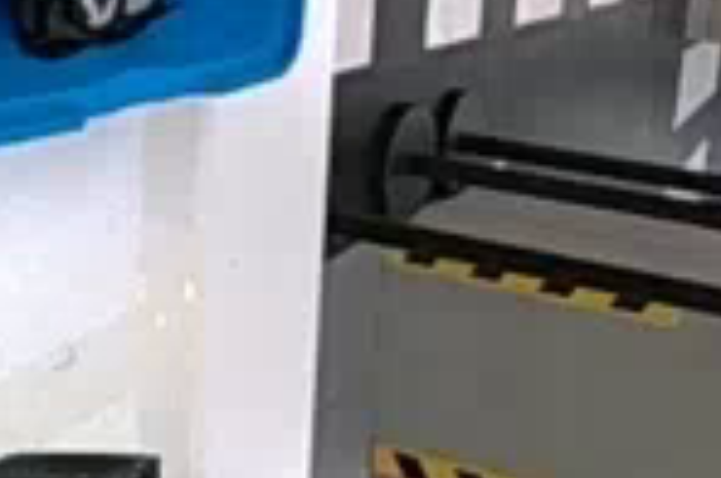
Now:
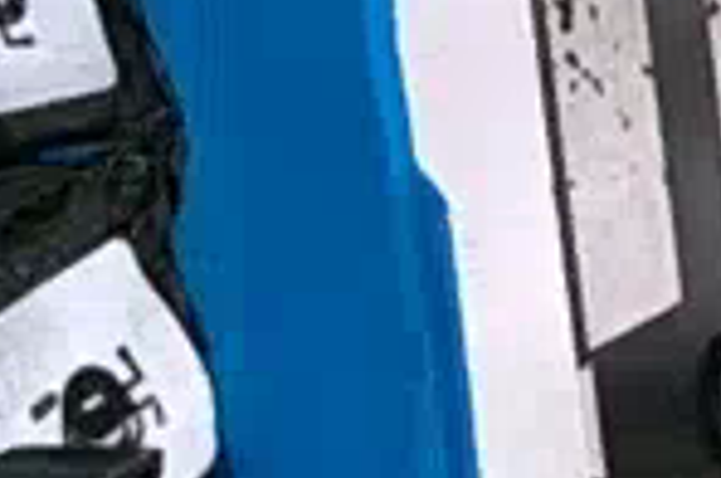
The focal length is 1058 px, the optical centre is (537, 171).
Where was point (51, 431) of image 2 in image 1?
out of view
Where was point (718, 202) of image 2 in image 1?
out of view
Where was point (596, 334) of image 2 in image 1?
hidden
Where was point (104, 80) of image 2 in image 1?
out of view
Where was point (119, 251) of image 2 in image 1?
out of view
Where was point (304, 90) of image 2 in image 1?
out of view
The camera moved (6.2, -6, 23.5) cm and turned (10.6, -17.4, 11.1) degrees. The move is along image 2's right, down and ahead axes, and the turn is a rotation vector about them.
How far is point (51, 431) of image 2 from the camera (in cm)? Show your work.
In image 1: out of view, so can't triangulate
Depth: about 22.2 cm
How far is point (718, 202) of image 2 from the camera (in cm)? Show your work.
In image 1: out of view, so can't triangulate
Depth: about 250.1 cm
